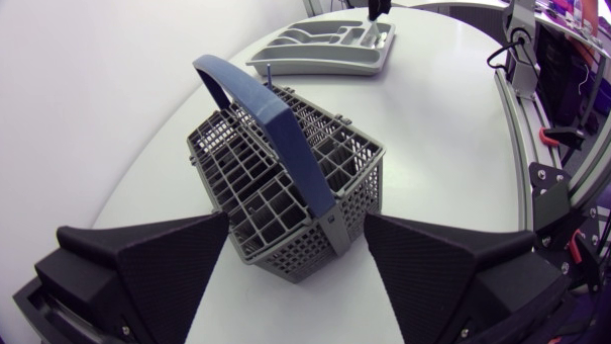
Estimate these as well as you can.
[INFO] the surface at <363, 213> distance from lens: 23cm
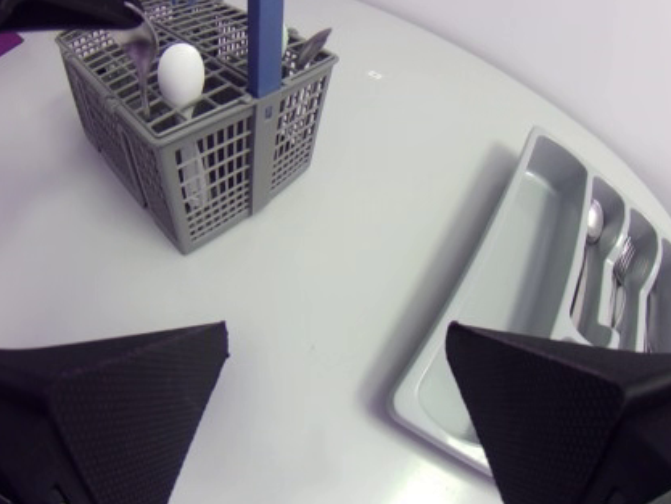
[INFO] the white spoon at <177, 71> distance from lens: 16cm
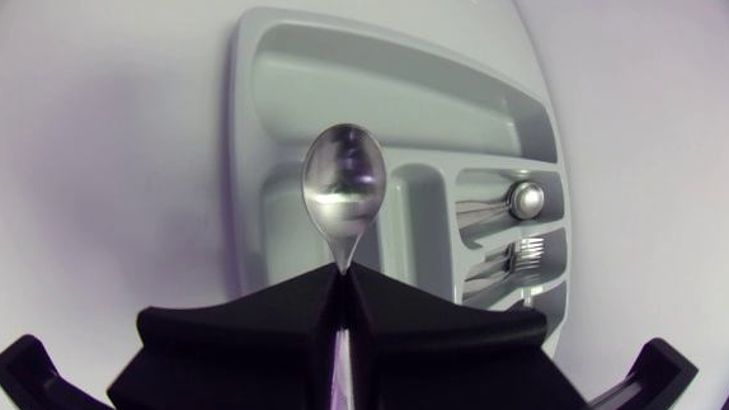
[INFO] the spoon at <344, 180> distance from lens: 9cm
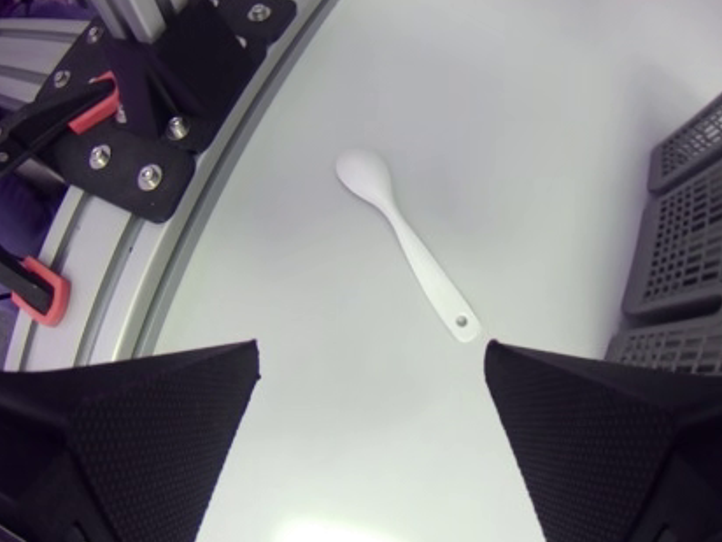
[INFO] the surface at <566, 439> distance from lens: 6cm
